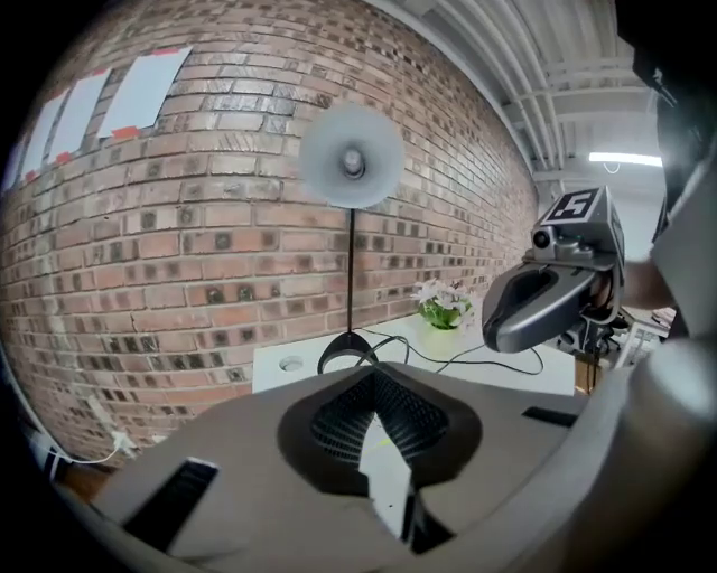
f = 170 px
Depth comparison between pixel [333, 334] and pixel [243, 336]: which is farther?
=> pixel [333, 334]
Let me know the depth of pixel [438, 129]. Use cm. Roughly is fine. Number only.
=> 58
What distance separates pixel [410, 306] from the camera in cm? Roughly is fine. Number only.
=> 68
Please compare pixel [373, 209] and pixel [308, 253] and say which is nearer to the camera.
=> pixel [308, 253]
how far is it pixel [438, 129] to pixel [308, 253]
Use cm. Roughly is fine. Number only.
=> 78
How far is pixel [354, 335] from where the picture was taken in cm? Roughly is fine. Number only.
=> 47
